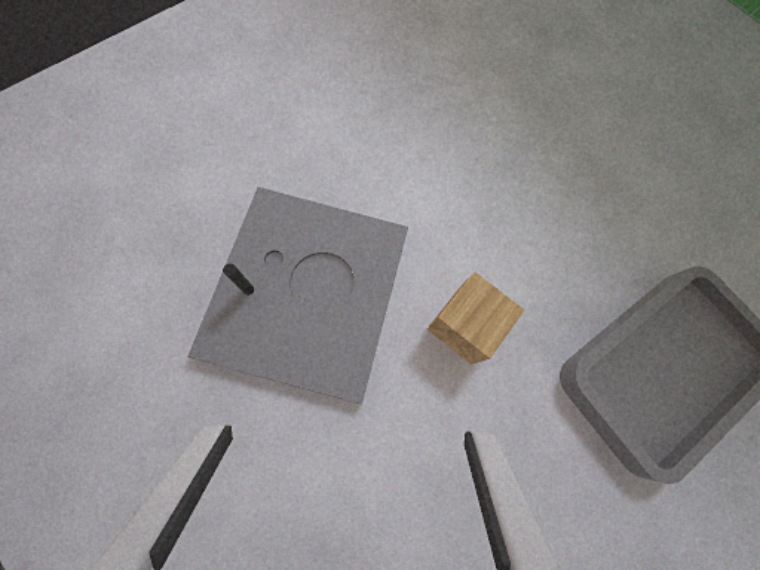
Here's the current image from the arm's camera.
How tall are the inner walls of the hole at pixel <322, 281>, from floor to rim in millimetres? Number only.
4

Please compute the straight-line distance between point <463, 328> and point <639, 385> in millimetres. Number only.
142

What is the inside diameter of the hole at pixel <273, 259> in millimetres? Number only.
14

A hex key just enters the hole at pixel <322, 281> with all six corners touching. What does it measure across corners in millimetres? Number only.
46

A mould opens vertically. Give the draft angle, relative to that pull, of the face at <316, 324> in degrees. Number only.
90

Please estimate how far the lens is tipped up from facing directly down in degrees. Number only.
17

